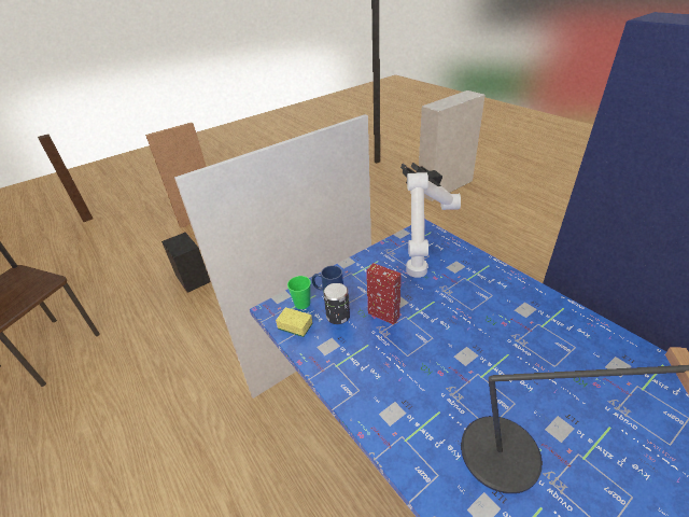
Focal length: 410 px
The sponge at (294, 322) has a depth from the camera of 120.9 cm.
The cup at (299, 296) appears at a camera distance of 126.3 cm.
The distance between the lens and the can at (336, 303) is 118.6 cm.
